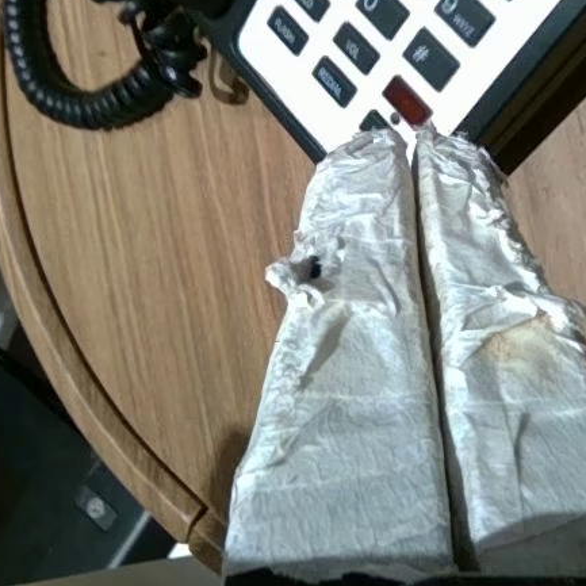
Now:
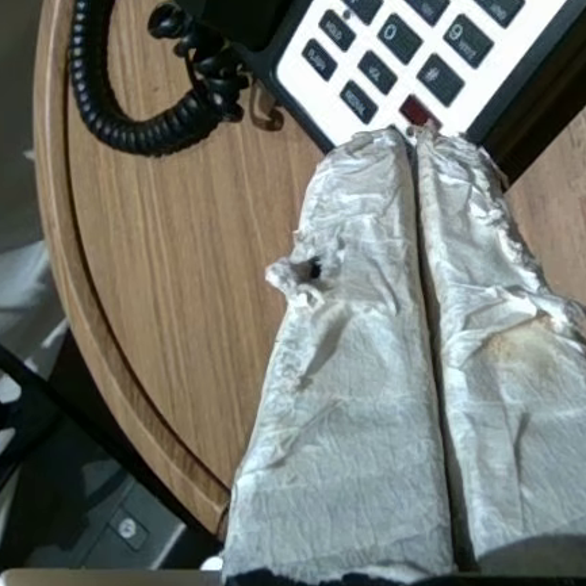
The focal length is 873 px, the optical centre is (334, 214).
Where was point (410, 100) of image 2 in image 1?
[395, 82]
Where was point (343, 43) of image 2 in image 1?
[315, 13]
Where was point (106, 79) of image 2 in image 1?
[47, 41]
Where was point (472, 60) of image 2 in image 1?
[470, 37]
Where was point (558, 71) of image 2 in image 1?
[570, 49]
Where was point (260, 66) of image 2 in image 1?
[219, 36]
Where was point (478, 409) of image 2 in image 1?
on the gripper
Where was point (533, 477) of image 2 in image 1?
on the gripper
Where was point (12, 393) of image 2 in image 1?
out of view
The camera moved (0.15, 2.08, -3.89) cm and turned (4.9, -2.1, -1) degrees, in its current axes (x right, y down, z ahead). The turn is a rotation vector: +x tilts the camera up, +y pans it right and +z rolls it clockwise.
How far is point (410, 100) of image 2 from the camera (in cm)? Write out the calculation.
Same point in image 1: (395, 82)
Lens distortion: small
Corrected for the turn = (395, 82) rotated by (-4.9, 2.1, 1) degrees = (428, 159)
Shift in y = 159 - 100 = 59 px
Pixels from centre = 159 - 214 = -55 px
Depth = (focal length × move down - pixels from centre × move ahead) / shift = (873 × 2.08 - (-55) × (-3.89)) / 59 = (1815.84 - 213.95) / 59 = 1601.89 / 59 = 27.2 cm
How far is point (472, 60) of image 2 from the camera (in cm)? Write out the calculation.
Same point in image 1: (470, 37)
Lens distortion: small
Corrected for the turn = (470, 37) rotated by (-4.9, 2.1, 1) degrees = (503, 115)
Shift in y = 115 - 60 = 55 px
Pixels from centre = 115 - 214 = -99 px
Depth = (focal length × move down - pixels from centre × move ahead) / shift = (873 × 2.08 - (-99) × (-3.89)) / 55 = (1815.84 - 385.11) / 55 = 1430.73 / 55 = 26.0 cm
